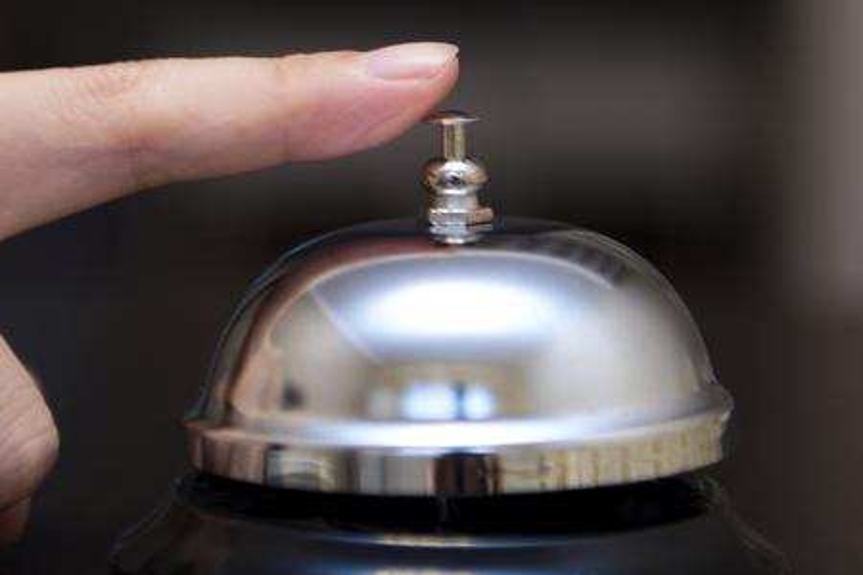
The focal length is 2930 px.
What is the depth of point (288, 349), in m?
0.379
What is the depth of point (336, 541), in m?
0.364
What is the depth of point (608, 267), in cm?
38.6
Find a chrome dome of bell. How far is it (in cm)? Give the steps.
Pixel: (457, 363)
Endpoints: (211, 370), (706, 355)
Span in pixels = sqrt((706 - 211)**2 + (370 - 355)**2) = 495 px
True span ~ 6.3 cm
Depth = focal length * true span / span in pixels = 2930 * 6.3 / 495 = 37.3 cm
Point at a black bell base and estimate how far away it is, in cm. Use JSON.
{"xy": [451, 570], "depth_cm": 35.9}
